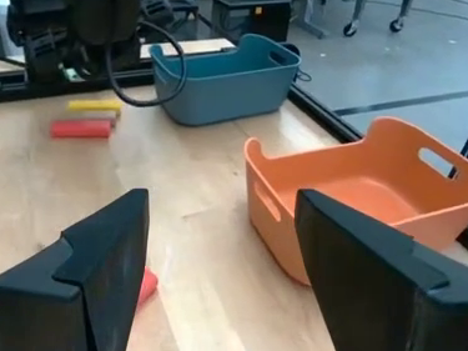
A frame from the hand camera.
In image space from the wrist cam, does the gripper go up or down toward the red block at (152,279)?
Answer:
down
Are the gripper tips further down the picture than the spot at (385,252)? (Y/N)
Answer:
N
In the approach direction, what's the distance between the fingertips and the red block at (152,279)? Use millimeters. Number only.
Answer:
172
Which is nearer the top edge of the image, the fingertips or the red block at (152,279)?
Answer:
the fingertips
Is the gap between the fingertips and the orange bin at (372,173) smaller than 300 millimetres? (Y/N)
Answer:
N
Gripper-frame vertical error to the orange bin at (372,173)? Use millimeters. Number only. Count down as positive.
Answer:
148
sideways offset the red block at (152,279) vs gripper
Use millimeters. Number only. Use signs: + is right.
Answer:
-39
